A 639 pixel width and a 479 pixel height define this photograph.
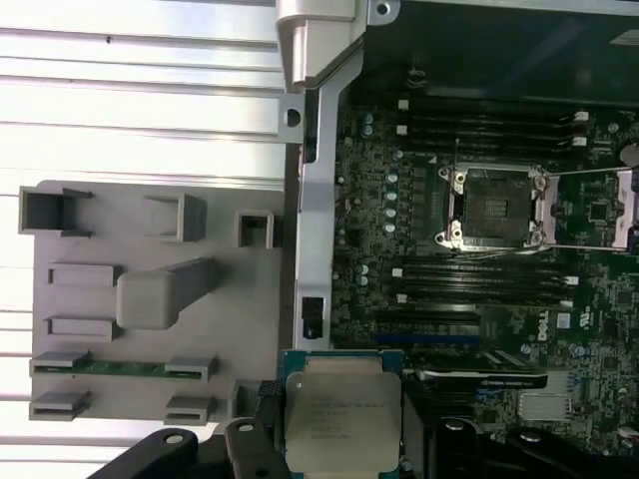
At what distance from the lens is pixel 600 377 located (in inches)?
13.77

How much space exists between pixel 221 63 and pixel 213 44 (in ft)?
0.06

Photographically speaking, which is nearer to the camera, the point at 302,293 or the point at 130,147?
the point at 302,293

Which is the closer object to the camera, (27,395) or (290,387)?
(290,387)

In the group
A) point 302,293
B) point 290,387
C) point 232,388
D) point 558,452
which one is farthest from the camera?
point 232,388

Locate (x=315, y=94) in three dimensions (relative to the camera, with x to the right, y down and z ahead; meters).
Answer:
(-0.002, -0.075, 0.198)

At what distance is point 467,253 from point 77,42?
38.2 cm

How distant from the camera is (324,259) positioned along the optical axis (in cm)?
18.4

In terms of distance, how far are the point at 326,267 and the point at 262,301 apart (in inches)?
6.82

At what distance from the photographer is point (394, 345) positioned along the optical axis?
33.6cm

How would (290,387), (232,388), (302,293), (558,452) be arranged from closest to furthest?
(558,452) → (290,387) → (302,293) → (232,388)

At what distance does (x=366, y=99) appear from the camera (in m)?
0.33

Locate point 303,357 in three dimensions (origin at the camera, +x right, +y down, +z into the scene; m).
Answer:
(-0.006, 0.041, 0.143)

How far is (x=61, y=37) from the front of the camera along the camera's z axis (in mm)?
334

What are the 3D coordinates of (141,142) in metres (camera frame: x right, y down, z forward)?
(-0.155, -0.089, 0.341)

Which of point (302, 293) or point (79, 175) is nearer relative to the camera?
point (302, 293)

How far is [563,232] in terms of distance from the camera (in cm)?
34.4

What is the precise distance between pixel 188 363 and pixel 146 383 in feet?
0.16

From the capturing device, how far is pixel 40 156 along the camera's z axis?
1.110 ft

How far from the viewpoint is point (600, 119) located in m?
0.34

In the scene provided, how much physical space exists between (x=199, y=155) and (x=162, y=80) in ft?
0.23

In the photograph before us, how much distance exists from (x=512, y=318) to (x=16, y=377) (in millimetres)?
442

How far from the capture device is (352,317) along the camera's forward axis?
0.34 m
